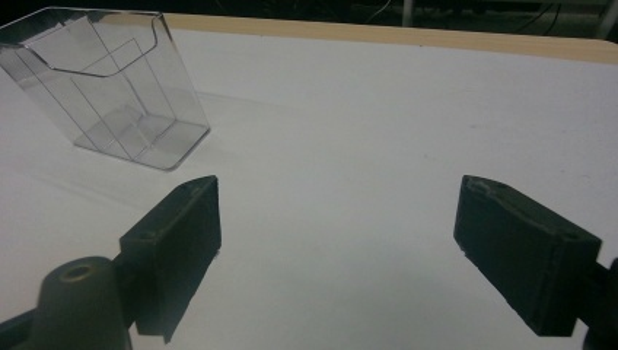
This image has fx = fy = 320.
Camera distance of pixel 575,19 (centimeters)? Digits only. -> 152.4
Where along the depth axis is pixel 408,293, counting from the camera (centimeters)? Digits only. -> 16.9
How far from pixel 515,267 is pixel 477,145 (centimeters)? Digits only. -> 18.3
